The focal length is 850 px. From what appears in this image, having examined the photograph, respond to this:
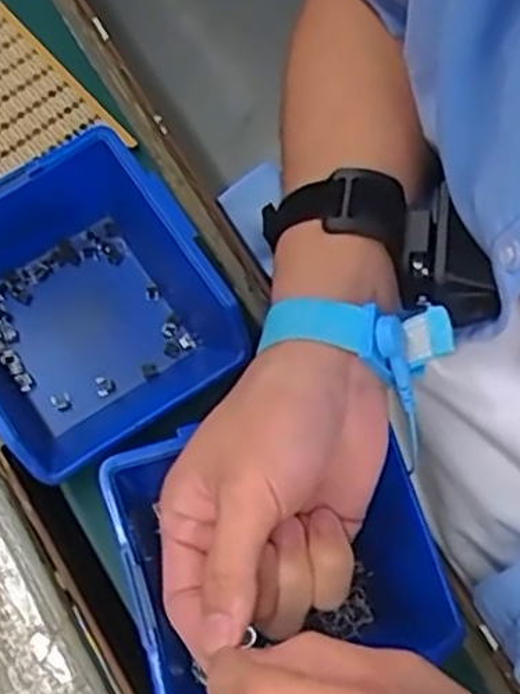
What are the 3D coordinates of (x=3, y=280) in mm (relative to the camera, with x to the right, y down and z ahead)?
(-135, -35, 439)

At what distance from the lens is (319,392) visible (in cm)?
32.1

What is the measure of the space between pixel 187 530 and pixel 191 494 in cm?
1.4

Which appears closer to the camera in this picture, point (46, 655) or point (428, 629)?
point (46, 655)

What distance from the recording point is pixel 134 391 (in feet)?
1.416

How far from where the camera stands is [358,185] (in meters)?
0.370

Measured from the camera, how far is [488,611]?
0.387 meters

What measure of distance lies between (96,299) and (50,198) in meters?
0.060

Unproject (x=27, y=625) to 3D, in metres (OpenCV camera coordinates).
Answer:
(-0.093, 0.112, 0.334)

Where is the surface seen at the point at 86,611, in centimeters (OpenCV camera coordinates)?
(-7.3, 11.1, 35.0)

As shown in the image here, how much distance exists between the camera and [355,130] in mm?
394

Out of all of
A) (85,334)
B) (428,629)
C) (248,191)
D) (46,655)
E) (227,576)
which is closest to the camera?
(227,576)

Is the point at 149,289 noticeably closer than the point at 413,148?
No

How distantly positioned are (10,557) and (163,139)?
9.30 inches

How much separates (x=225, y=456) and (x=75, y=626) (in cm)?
10.1

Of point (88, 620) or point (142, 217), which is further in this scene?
point (142, 217)

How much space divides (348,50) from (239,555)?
0.248 m

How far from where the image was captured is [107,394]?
42.9 centimetres

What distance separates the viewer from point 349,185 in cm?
37.0

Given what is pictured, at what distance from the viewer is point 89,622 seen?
34.8cm

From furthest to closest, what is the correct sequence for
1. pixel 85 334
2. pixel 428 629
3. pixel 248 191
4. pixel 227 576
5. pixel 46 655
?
pixel 248 191, pixel 85 334, pixel 428 629, pixel 46 655, pixel 227 576

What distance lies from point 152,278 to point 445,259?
0.527ft

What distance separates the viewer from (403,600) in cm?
38.0
